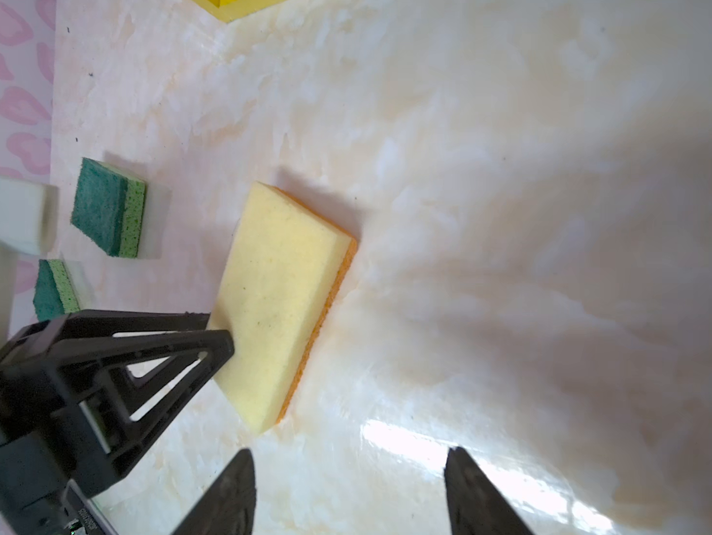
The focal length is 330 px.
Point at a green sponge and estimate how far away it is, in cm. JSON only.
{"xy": [110, 190], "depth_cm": 30.2}
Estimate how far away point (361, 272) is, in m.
0.17
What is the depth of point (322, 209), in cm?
18.0
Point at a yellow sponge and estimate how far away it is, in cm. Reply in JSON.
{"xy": [291, 256], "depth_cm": 16.5}
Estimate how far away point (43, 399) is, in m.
0.14
